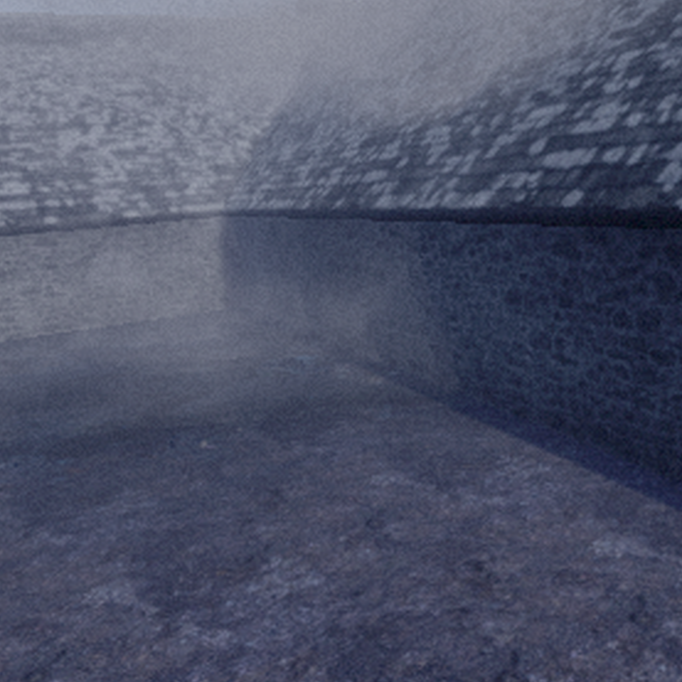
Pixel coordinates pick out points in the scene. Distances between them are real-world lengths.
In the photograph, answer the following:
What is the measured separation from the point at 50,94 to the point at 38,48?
232cm

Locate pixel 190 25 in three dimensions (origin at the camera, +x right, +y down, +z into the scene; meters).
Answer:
(-4.70, -10.54, 31.39)

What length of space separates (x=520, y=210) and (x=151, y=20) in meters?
24.3

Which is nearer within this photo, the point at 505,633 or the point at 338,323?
the point at 505,633

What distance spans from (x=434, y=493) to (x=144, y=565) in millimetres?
3078

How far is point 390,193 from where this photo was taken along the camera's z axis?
14460mm

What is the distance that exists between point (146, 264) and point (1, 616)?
1875 centimetres

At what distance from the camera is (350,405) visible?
13133 mm

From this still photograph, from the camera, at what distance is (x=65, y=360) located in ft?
66.8

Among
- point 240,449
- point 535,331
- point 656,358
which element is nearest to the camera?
point 656,358

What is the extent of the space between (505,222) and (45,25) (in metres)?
24.0

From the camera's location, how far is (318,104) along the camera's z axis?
79.7ft

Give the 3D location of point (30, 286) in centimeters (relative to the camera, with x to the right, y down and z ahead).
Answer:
(-818, -121, 2469)

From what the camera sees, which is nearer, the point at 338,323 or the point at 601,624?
the point at 601,624

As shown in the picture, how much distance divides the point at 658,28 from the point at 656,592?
25.0ft

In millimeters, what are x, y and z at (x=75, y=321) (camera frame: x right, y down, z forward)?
(-7259, -303, 25137)

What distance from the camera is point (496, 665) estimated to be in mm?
5336

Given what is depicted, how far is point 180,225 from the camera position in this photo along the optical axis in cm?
2574

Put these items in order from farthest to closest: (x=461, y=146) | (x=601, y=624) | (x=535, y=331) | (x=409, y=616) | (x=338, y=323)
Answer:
1. (x=338, y=323)
2. (x=461, y=146)
3. (x=535, y=331)
4. (x=409, y=616)
5. (x=601, y=624)

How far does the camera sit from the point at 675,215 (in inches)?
289

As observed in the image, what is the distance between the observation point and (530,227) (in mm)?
10194

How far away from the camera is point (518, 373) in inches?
435

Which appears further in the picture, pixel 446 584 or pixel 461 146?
pixel 461 146
